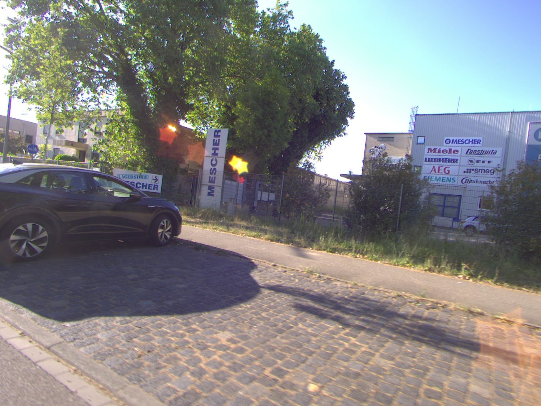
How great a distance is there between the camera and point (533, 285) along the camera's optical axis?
6964 mm

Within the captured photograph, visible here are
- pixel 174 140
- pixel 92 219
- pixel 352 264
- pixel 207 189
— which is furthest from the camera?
pixel 174 140

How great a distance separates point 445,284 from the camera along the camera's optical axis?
22.1ft

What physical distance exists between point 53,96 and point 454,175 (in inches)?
1433

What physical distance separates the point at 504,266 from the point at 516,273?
0.36 meters

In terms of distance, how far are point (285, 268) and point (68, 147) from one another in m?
32.6

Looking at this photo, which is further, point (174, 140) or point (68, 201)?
point (174, 140)

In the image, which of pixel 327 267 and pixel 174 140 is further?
pixel 174 140

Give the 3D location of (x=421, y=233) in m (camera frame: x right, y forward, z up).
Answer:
(5.16, 11.13, -1.02)

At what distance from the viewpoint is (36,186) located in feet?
19.9

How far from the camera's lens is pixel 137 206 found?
7398 mm

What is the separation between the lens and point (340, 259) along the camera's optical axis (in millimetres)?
8363

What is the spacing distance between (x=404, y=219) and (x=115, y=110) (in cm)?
2775

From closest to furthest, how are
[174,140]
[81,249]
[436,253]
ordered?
[81,249] < [436,253] < [174,140]

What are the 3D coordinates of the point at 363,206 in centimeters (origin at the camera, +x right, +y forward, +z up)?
(352, 1239, -12)

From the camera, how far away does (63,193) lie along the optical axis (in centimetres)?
624

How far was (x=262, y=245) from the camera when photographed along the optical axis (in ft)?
30.9

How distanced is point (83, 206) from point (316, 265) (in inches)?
190

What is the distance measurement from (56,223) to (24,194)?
726 millimetres

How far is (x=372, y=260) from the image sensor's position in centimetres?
849

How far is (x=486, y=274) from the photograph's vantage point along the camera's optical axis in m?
7.61

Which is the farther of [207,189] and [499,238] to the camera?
[207,189]

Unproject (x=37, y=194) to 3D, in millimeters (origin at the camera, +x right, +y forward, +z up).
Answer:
(-3869, 5783, 137)
